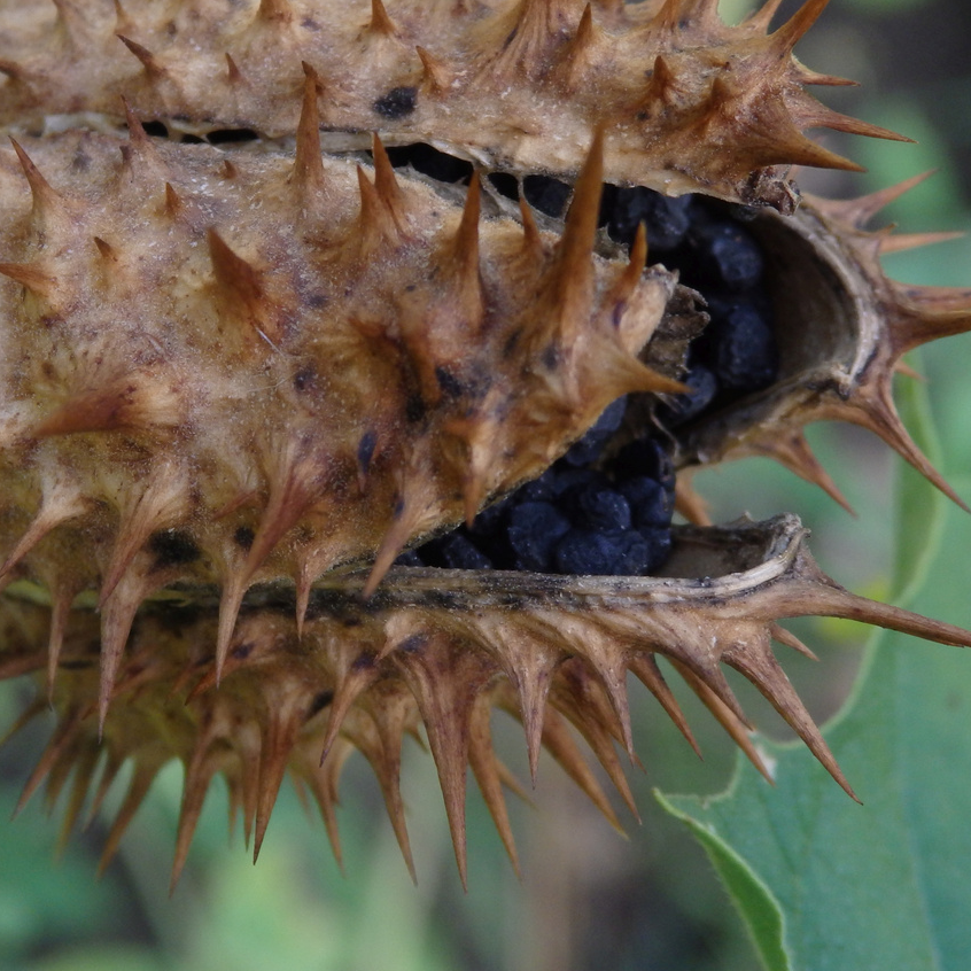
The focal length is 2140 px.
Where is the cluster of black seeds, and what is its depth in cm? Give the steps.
Position in the image: (611, 457)
Edges: (554, 573), (709, 200)
Apparent size = √((709 − 554)² + (573 − 200)²) = 404 px
True size ≈ 1.6 cm
Depth = focal length × true size ÷ apparent size = 2140 × 1.6 ÷ 404 = 8.5 cm
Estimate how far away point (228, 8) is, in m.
0.08
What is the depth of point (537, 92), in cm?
7.8
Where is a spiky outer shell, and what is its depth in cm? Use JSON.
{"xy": [430, 674], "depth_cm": 7.8}
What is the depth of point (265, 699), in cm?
8.2
